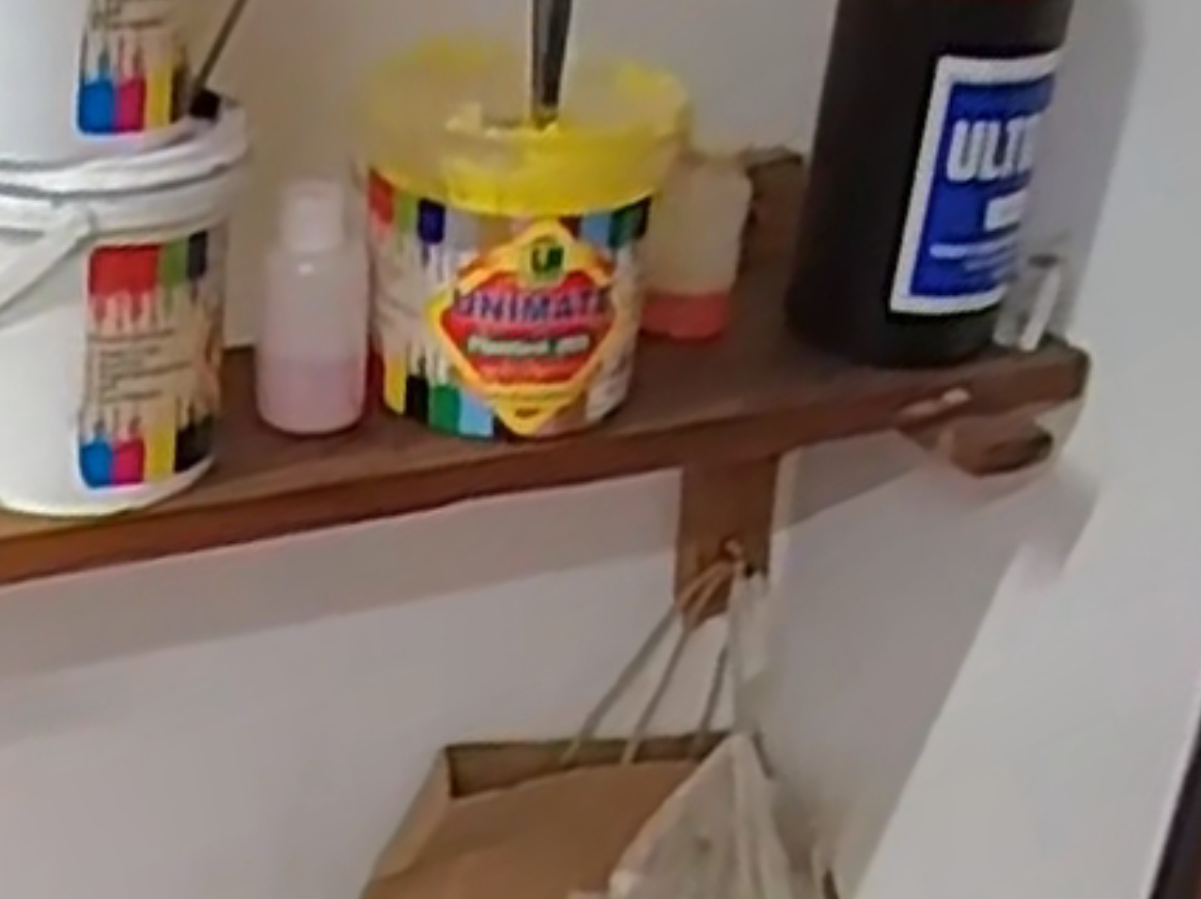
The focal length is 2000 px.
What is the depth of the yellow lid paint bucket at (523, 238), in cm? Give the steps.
Opposite edges: (513, 45), (513, 439)
Physical span ≈ 15.1 cm
Span in the image = 439 − 45 = 394 px
Distance = focal length × physical span / span in the image = 2000 × 15.1 / 394 = 76.6 cm
